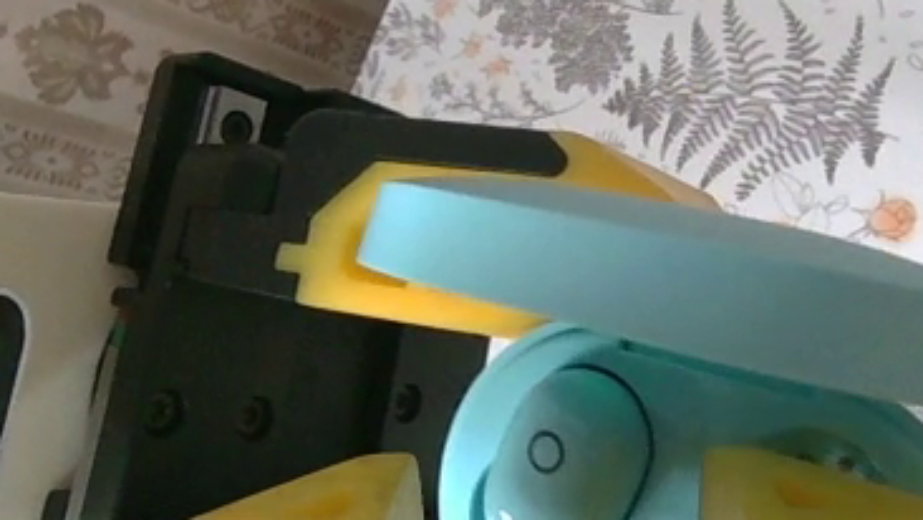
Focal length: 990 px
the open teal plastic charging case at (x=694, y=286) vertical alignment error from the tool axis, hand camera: Up 2.8 cm
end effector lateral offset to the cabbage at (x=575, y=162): Can't see any cabbage
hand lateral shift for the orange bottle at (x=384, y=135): No orange bottle in view
